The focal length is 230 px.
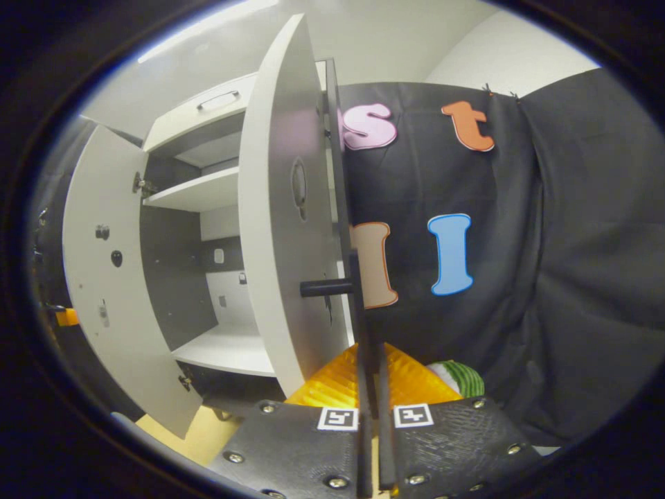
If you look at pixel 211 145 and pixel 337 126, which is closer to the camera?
pixel 337 126

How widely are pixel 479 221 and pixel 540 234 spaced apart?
329mm

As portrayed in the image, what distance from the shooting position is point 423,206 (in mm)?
659

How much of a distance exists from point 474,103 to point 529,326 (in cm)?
115.3

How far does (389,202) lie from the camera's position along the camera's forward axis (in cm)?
66.9

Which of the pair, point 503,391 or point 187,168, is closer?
point 187,168

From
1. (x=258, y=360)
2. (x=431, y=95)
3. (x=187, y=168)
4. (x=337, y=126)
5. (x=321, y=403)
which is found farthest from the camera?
(x=431, y=95)

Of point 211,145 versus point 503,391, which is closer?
point 211,145

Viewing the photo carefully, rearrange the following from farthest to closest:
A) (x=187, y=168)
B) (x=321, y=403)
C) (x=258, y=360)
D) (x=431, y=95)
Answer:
(x=431, y=95), (x=187, y=168), (x=258, y=360), (x=321, y=403)

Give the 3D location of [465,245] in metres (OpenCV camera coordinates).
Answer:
(0.447, -0.017, 0.651)

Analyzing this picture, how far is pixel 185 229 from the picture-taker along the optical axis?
58.4cm

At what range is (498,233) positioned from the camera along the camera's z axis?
2.071 feet

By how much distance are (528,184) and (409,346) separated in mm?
871

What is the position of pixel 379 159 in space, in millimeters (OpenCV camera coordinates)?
(144, -340, 665)

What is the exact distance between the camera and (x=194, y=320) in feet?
1.844

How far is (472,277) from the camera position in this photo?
0.655 metres

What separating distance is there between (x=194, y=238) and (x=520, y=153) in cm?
128.5

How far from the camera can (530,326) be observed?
62.4 cm

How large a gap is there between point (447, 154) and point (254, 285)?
2.618 ft

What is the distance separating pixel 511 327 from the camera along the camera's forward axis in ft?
2.154

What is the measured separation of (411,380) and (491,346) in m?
0.942

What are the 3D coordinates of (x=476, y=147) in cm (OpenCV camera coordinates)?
(51.7, -44.3, 62.0)

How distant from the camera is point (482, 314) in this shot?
660mm
